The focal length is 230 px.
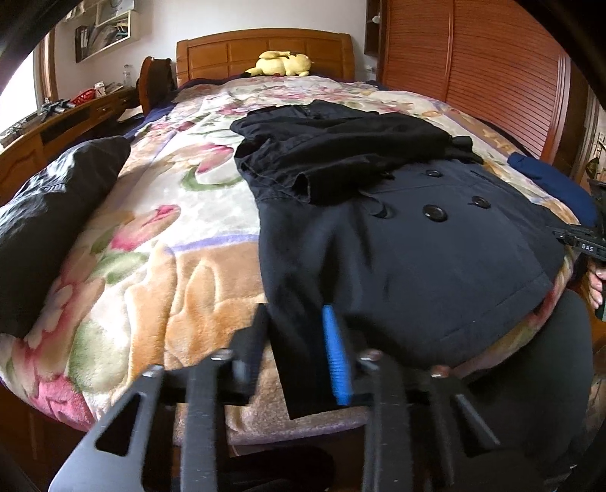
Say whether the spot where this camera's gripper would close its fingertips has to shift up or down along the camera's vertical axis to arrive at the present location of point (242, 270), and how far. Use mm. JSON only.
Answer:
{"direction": "up", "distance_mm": 25}

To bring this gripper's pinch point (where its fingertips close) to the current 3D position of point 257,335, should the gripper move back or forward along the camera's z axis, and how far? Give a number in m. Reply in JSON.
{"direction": "back", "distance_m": 0.042}

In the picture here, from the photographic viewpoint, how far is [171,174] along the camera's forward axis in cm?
29.1

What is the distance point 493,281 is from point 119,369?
24.7cm

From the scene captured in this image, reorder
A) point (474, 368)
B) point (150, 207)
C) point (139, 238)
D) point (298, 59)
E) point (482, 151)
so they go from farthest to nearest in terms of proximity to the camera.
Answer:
point (298, 59) → point (482, 151) → point (150, 207) → point (139, 238) → point (474, 368)

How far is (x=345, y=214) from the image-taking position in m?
0.178

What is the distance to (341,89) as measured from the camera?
1092 millimetres

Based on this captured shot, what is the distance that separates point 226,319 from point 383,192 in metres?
0.184

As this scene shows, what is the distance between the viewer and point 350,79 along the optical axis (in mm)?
1498

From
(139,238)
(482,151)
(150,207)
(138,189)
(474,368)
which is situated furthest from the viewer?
(482,151)

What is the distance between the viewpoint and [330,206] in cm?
18.9

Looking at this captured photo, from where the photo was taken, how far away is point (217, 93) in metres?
0.994

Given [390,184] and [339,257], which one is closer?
[339,257]

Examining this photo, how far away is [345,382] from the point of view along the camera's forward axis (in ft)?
0.214

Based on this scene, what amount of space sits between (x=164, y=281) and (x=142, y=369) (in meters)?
0.063

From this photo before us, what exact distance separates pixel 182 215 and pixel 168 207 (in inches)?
1.31

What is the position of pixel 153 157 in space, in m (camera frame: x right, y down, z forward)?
(-0.278, -0.187, 0.361)

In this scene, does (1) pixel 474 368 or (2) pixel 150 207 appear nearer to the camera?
(1) pixel 474 368

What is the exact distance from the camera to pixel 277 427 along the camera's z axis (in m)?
0.094

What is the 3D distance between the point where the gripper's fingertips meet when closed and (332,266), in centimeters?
3.6

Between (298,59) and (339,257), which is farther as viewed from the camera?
(298,59)

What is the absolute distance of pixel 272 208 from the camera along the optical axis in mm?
183

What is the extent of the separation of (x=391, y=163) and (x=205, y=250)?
0.250 metres

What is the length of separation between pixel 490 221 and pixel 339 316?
0.193m

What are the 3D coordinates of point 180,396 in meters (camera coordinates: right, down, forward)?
(-0.040, 0.048, 0.062)

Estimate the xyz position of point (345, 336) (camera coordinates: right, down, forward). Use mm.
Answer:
(19, 33, 88)

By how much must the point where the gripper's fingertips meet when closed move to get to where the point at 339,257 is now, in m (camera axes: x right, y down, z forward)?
(0.027, -0.033, 0.015)
